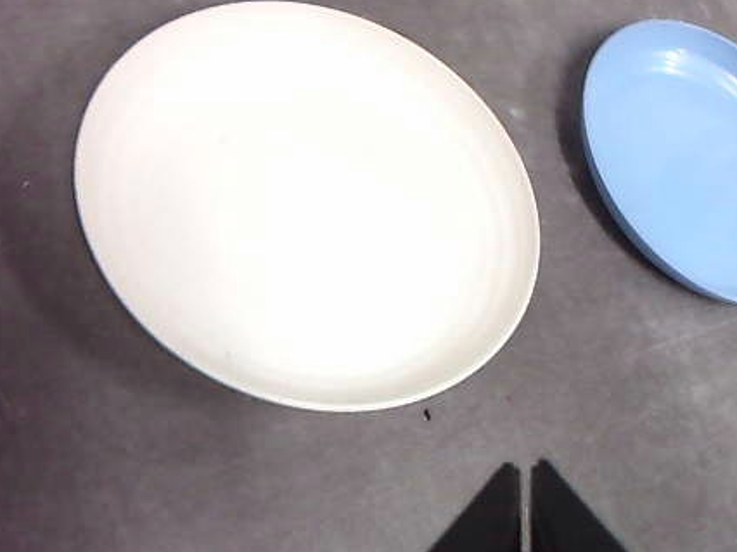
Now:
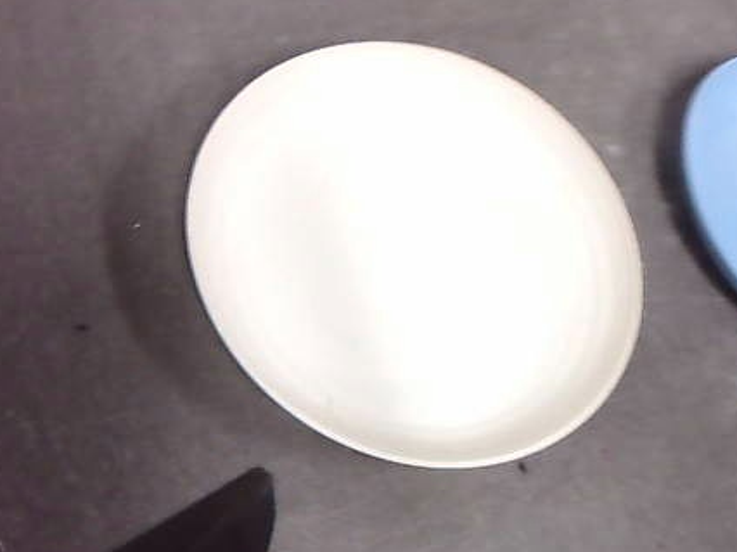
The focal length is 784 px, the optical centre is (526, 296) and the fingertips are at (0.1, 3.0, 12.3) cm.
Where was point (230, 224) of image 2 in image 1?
[122, 181]
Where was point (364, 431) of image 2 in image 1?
[264, 381]
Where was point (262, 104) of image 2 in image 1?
[151, 63]
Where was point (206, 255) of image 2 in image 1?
[97, 212]
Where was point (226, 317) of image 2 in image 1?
[119, 274]
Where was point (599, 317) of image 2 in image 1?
[500, 272]
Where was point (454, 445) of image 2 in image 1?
[356, 393]
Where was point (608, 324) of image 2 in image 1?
[508, 279]
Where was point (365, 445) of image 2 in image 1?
[266, 392]
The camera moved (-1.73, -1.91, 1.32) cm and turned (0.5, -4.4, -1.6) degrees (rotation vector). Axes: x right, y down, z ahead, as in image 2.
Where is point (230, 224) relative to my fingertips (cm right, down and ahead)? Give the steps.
In image 1: (122, 181)
Lens distortion: small
With the camera's turn undone = (122, 181) rotated by (-0.5, 4.4, 1.6) degrees = (199, 182)
Disparity in y = 182 - 224 = -42 px
Pixels from centre = 182 - 296 = -114 px
Depth = (focal length * move down - pixels from centre * move ahead) / disparity = (784 * (-1.91) - (-114) * 1.32) / (-42) = (-1497.44 - (-150.48)) / (-42) = -1346.96 / (-42) = 32.1 cm
Right of the camera = (x - centre x) * depth / focal length = (230 - 526) * 32.1 / 784 = -12.1 cm
Down from the camera = (y - centre y) * depth / focal length = (224 - 296) * 32.1 / 784 = -2.9 cm
From the fingertips = (right, down, depth) - fingertips = (-12.1, -2.9, 32.1) - (0.1, 3.0, 12.3) = (-12.2, -5.9, 19.8) cm
Would closing now pinch that exact spot? no
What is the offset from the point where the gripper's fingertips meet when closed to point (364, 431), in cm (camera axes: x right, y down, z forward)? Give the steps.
In image 1: (264, 381)
Lens distortion: small
With the camera's turn undone = (264, 381) rotated by (-0.5, 4.4, 1.6) degrees = (327, 380)
Disparity in y = 380 - 431 = -51 px
Pixels from centre = 380 - 296 = 84 px
Depth = (focal length * move down - pixels from centre * move ahead) / disparity = (784 * (-1.91) - 84 * 1.32) / (-51) = (-1497.44 - 110.88) / (-51) = -1608.32 / (-51) = 31.5 cm
Right of the camera = (x - centre x) * depth / focal length = (364 - 526) * 31.5 / 784 = -6.5 cm
Down from the camera = (y - centre y) * depth / focal length = (431 - 296) * 31.5 / 784 = 5.4 cm
From the fingertips = (right, down, depth) - fingertips = (-6.5, 5.4, 31.5) - (0.1, 3.0, 12.3) = (-6.6, 2.4, 19.2) cm
Would closing now pinch that exact spot? no
